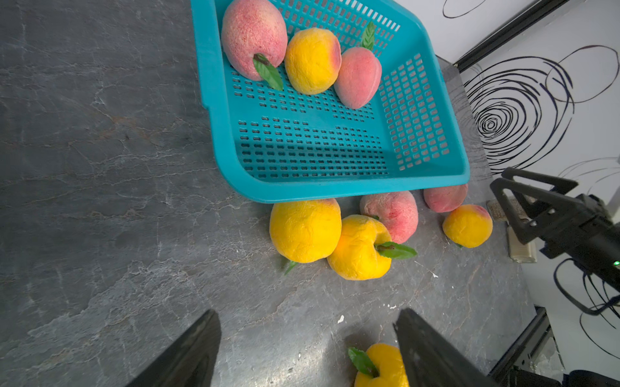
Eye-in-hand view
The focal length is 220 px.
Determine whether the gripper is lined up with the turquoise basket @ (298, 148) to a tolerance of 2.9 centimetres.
yes
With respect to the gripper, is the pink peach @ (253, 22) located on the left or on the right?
left
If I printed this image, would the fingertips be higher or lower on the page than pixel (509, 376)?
higher
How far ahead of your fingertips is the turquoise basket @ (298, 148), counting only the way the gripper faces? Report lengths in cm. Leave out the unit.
23.2
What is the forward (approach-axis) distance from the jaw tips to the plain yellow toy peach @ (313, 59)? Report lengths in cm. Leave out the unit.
23.8
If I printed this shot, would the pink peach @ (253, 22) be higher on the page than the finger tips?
yes
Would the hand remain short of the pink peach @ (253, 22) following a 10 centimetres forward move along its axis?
yes
